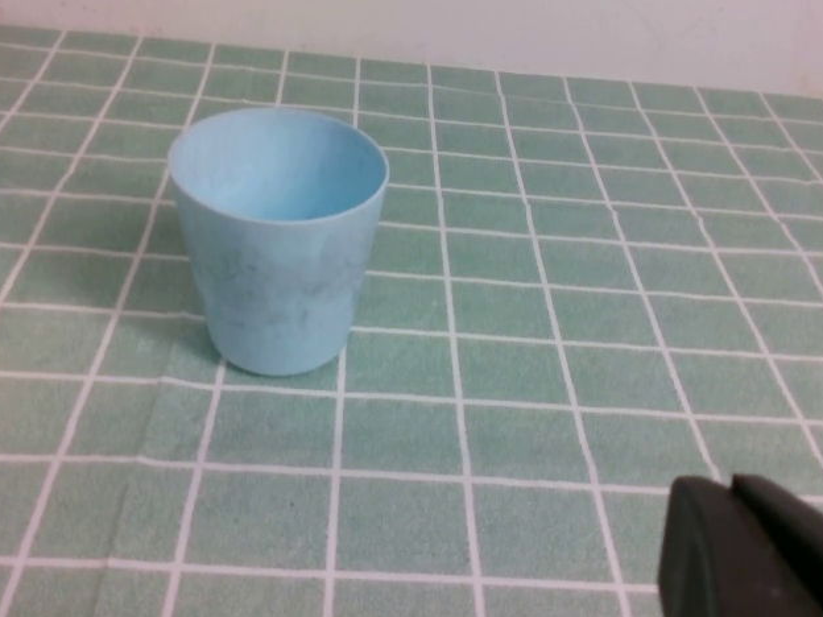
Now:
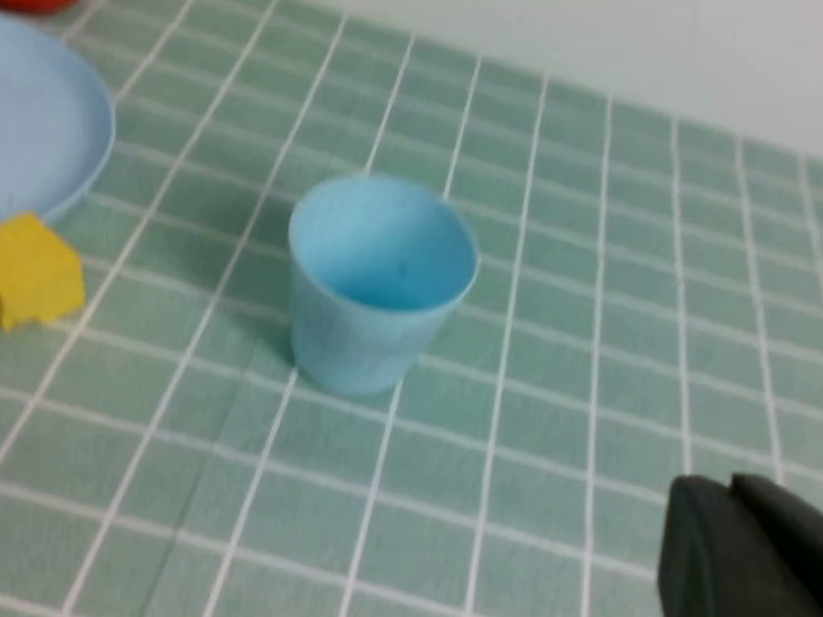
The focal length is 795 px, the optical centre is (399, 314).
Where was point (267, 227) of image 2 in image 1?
[164, 237]
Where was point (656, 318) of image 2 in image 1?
[600, 248]
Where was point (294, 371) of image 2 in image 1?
[221, 366]
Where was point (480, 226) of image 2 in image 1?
[396, 199]
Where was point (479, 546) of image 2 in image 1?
[470, 501]
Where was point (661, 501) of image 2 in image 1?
[657, 416]
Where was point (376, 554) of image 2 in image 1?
[353, 534]
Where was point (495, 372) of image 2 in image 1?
[444, 326]
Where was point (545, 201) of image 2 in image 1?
[458, 166]
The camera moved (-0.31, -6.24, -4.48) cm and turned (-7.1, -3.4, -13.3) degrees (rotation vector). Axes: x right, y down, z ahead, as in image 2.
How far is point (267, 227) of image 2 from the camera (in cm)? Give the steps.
Match in image 1: (164, 237)
Lens distortion: small
Without the rotation = (164, 237) rotated by (7.1, 3.4, 13.3) degrees = (245, 91)
Parallax in y = 91 - 227 = -136 px
Pixels from centre = 91 - 314 = -223 px
Depth = (focal length * move down - pixels from centre * move ahead) / parallax = (795 * (-6.24) - (-223) * (-4.48)) / (-136) = (-4960.8 - 999.04) / (-136) = -5959.84 / (-136) = 43.8 cm
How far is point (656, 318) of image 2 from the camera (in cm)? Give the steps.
Match in image 1: (600, 248)
Lens distortion: small
Without the rotation = (600, 248) rotated by (7.1, 3.4, 13.3) degrees = (676, 202)
Parallax in y = 202 - 318 = -116 px
Pixels from centre = 202 - 314 = -112 px
Depth = (focal length * move down - pixels from centre * move ahead) / parallax = (795 * (-6.24) - (-112) * (-4.48)) / (-116) = (-4960.8 - 501.76) / (-116) = -5462.56 / (-116) = 47.1 cm
